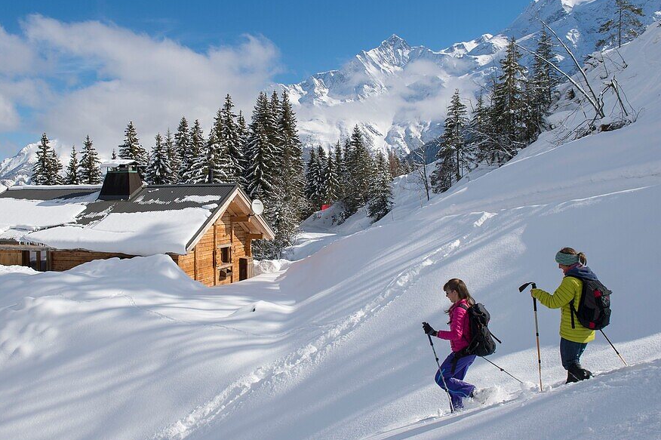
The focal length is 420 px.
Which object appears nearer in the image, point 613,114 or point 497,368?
point 497,368

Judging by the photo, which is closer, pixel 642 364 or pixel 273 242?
pixel 642 364

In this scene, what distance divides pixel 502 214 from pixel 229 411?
773 cm

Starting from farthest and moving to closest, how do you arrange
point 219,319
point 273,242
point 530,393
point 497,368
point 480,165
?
point 480,165 → point 273,242 → point 219,319 → point 497,368 → point 530,393

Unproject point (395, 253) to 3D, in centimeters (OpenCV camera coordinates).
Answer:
(175, 89, 1157)

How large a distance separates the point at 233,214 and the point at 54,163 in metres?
31.6

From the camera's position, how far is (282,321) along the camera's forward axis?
9085mm

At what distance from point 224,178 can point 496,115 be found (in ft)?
74.6

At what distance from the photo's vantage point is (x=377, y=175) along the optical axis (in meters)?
44.1

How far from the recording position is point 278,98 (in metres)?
37.5

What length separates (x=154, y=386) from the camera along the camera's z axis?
640 cm

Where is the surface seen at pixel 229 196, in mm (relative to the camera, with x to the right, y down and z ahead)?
(-3799, -882, 15352)

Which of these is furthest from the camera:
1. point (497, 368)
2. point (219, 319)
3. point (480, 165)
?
point (480, 165)

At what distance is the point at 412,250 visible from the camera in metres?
11.0

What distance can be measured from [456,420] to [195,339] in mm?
4987

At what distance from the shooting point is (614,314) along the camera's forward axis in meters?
6.04

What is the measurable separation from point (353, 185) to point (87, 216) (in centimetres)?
3951

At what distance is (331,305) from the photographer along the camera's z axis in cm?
946

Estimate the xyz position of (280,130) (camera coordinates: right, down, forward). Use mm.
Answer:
(-4431, -7851, 36065)

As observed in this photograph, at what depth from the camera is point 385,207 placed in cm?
4299

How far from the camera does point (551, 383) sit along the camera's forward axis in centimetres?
490

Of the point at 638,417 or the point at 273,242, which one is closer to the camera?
the point at 638,417

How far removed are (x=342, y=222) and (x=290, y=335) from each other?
45.0 metres
